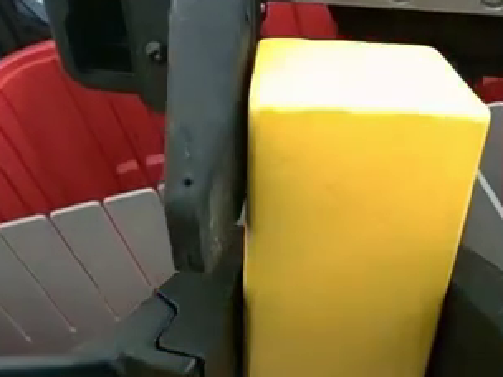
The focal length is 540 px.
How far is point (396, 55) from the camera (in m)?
0.088
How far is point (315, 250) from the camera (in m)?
0.078
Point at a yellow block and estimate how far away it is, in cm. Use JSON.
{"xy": [369, 119], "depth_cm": 6.9}
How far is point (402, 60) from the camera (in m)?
0.085
